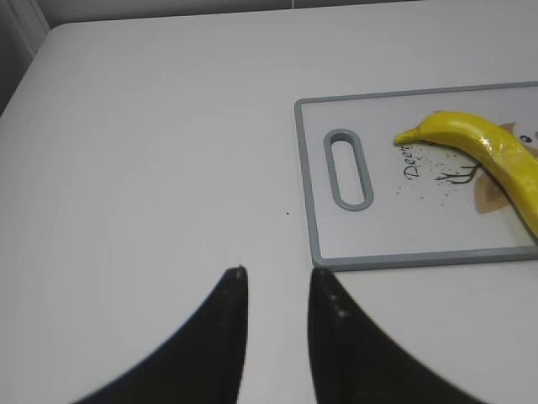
Input: Tap the banana on its side farthest from the handle. Does it scoot right or left as the camera sees it?
Output: left
Input: To keep a tool well away from the banana, on which side of the handle should it wait, left or right in the image?
Output: left
